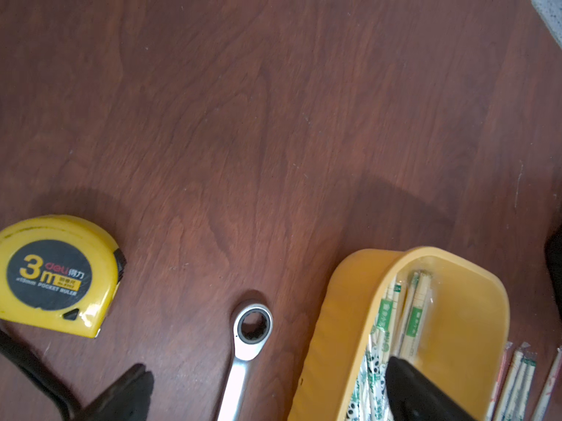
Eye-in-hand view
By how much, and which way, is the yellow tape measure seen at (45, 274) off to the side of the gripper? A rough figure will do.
Looks like 11 centimeters left.
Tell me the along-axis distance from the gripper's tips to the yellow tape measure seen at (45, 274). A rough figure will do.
Estimated 4 centimeters.
